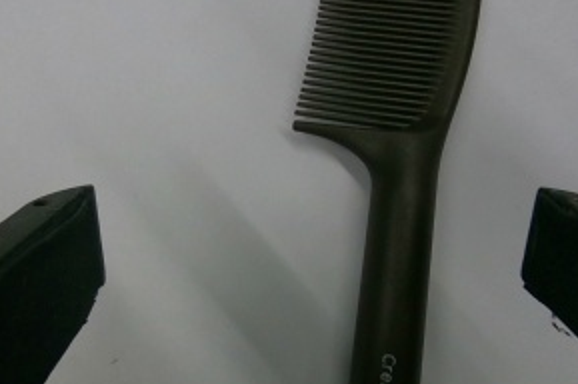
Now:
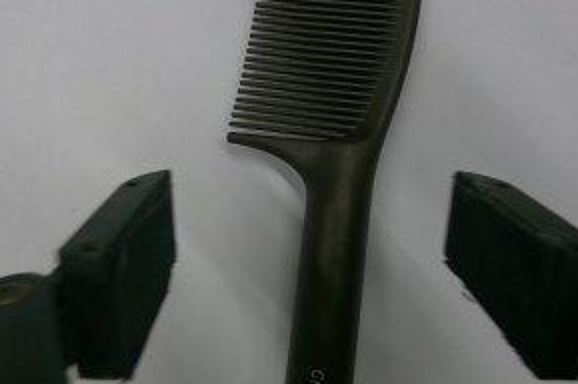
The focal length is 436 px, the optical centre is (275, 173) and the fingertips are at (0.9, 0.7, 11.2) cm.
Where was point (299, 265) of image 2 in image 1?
[363, 255]
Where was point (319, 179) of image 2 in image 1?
[384, 167]
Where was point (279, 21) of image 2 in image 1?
[343, 16]
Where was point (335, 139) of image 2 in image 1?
[399, 128]
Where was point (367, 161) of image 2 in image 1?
[432, 150]
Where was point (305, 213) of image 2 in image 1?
[369, 201]
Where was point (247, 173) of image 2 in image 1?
[308, 161]
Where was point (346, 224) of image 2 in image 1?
[414, 211]
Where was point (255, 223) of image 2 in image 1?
[315, 210]
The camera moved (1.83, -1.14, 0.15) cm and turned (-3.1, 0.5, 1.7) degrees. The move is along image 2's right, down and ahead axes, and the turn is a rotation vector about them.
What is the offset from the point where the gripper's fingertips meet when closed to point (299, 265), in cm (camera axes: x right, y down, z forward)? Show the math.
Same point in image 1: (363, 255)
Lens distortion: small
Corrected for the turn = (363, 255) rotated by (3.1, -0.5, -1.7) degrees = (360, 228)
Disparity in x = 360 - 299 = 61 px
Pixels from centre = 360 - 275 = 85 px
Depth = (focal length × move right - pixels from centre × move ahead) / disparity = (436 × 1.83 - 85 × 0.15) / 61 = (797.88 - 12.75) / 61 = 785.13 / 61 = 12.9 cm
Right of the camera = (x - centre x) × depth / focal length = (299 - 275) × 12.9 / 436 = 0.7 cm
Down from the camera = (y - centre y) × depth / focal length = (265 - 173) × 12.9 / 436 = 2.7 cm
From the fingertips = (right, down, depth) - fingertips = (0.7, 2.7, 12.9) - (0.9, 0.7, 11.2) = (-0.2, 2.0, 1.7) cm
Between the fingers? no
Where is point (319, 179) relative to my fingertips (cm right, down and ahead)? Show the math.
Same point in image 1: (384, 167)
Lens distortion: small
Corrected for the turn = (384, 167) rotated by (3.1, -0.5, -1.7) degrees = (380, 140)
Disparity in x = 380 - 319 = 61 px
Pixels from centre = 380 - 275 = 105 px
Depth = (focal length × move right - pixels from centre × move ahead) / disparity = (436 × 1.83 - 105 × 0.15) / 61 = (797.88 - 15.75) / 61 = 782.13 / 61 = 12.8 cm
Right of the camera = (x - centre x) × depth / focal length = (319 - 275) × 12.8 / 436 = 1.3 cm
Down from the camera = (y - centre y) × depth / focal length = (179 - 173) × 12.8 / 436 = 0.2 cm
From the fingertips = (right, down, depth) - fingertips = (1.3, 0.2, 12.8) - (0.9, 0.7, 11.2) = (0.4, -0.5, 1.6) cm
Between the fingers? no
